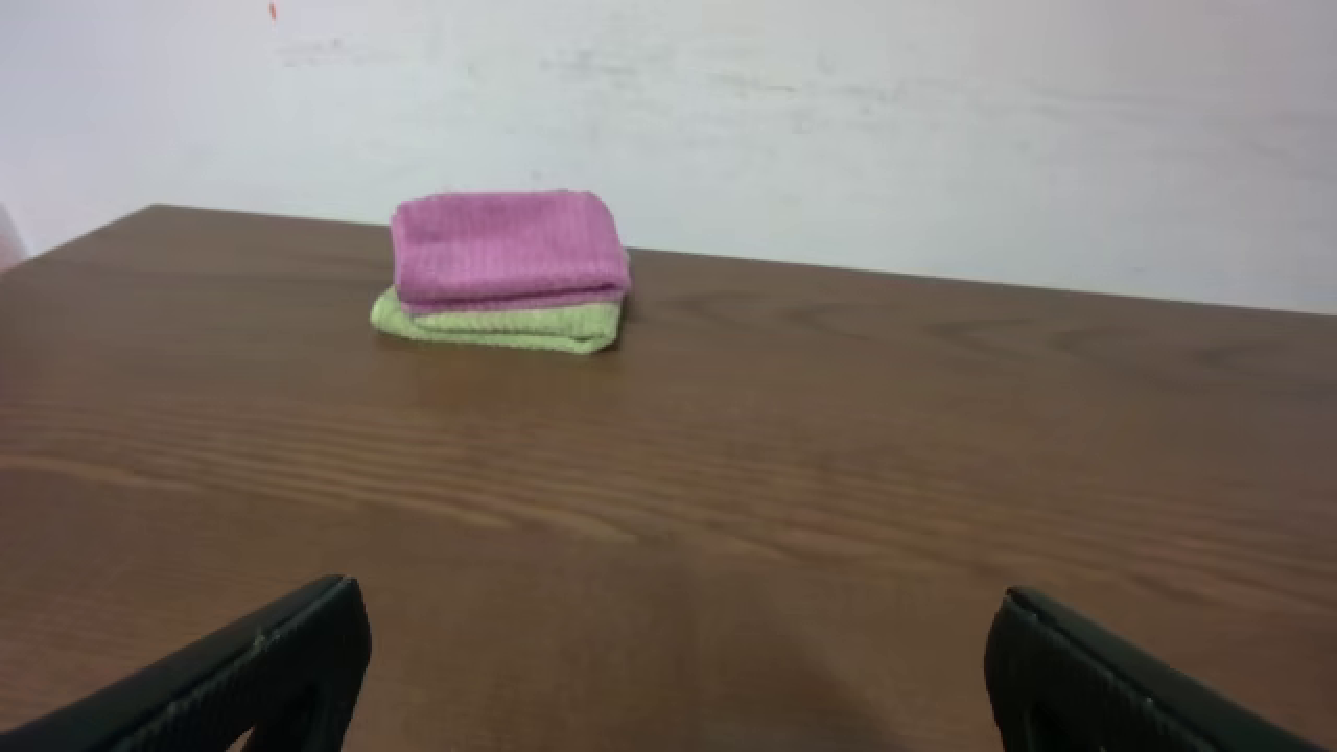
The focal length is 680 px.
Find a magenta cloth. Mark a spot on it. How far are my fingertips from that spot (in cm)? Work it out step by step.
Where the fingertips would meet: pixel (666, 617), depth ≈ 9.5 cm
Magenta cloth: pixel (498, 251), depth ≈ 46.6 cm
Forward = object depth - fingertip depth = 46.6 - 9.5 = 37.1 cm
Right of the fingertips ≈ -11.9 cm
Down from the fingertips ≈ -12.0 cm
Straight-line distance = sqrt(forward^2 + right^2 + down^2) = sqrt(37.1^2 + (-11.9)^2 + (-12.0)^2) = 40.8 cm
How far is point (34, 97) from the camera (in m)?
0.635
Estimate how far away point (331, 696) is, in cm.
8.7
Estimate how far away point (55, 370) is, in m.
0.412
